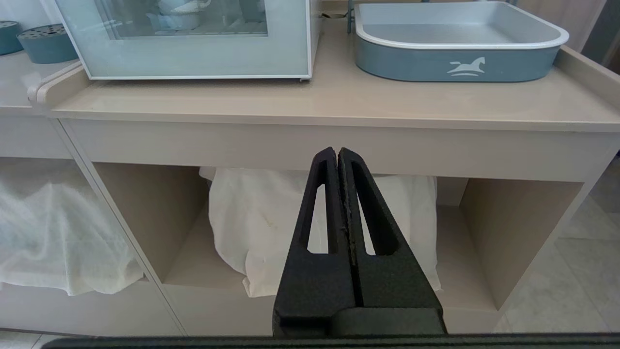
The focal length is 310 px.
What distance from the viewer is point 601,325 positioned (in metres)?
1.057

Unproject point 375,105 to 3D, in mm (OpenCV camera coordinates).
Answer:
(91, -98, 457)

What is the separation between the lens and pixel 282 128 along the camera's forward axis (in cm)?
45.7

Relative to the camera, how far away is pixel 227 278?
31.43 inches

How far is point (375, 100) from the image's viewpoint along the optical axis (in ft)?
1.547

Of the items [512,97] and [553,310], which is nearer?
[512,97]

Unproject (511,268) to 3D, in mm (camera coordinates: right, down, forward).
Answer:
(439, 210, 688)

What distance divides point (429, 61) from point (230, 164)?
0.358 meters

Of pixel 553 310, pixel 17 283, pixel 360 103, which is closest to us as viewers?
pixel 360 103

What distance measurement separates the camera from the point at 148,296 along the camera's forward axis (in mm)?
837

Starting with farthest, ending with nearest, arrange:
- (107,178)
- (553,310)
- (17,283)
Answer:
1. (553,310)
2. (17,283)
3. (107,178)

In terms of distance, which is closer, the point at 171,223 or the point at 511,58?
the point at 511,58

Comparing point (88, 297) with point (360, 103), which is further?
point (88, 297)

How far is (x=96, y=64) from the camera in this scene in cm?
51.4

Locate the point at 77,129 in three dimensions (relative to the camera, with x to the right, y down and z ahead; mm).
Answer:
(-379, -72, 503)

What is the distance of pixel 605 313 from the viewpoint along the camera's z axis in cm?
110.7

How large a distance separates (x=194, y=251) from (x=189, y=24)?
0.608 m

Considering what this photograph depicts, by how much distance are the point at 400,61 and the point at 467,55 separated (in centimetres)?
9.9

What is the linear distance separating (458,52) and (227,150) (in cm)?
38.8

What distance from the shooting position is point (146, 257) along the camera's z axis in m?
0.726

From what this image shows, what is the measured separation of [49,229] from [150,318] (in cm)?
36.6

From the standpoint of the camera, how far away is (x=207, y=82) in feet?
1.757

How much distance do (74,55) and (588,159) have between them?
950 mm
